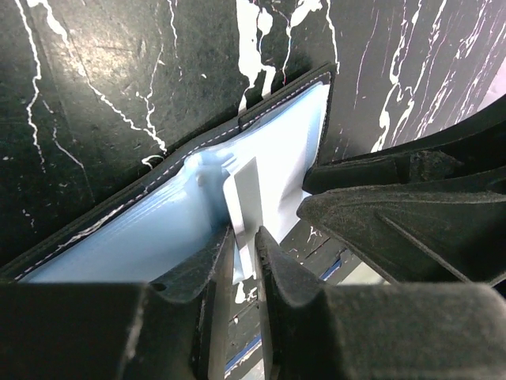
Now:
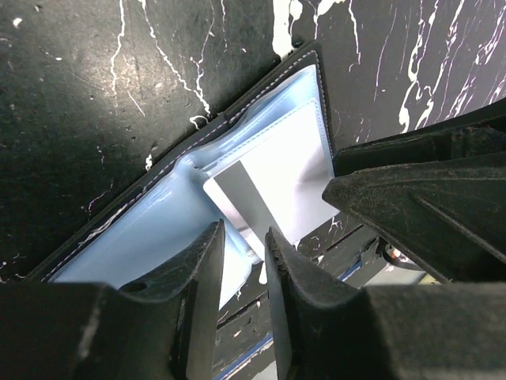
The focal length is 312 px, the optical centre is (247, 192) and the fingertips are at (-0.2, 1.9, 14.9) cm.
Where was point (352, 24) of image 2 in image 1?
[330, 33]
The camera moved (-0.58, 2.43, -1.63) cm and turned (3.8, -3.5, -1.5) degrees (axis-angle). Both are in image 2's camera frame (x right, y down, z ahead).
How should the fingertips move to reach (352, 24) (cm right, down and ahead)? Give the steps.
Match in image 1: (330, 33)
Lens distortion: small
With the camera's turn undone = (330, 33) rotated by (-3.8, 3.5, 1.5) degrees = (352, 58)
Disparity in y = 58 − 24 = 34 px
Pixels from centre = 58 − 192 = -134 px
Depth = (focal length × move down − pixels from centre × move ahead) / disparity = (312 × 2.43 − (-134) × (-1.63)) / 34 = (758.16 − 218.42) / 34 = 539.74 / 34 = 15.9 cm
Right of the camera = (x − centre x) × depth / focal length = (352 − 247) × 15.9 / 312 = 5.4 cm
Down from the camera = (y − centre y) × depth / focal length = (24 − 192) × 15.9 / 312 = -8.6 cm
From the fingertips = (right, down, depth) − fingertips = (5.4, -8.6, 15.9) − (-0.2, 1.9, 14.9) = (5.6, -10.5, 1.0) cm
Would closing now pinch that exact spot? no
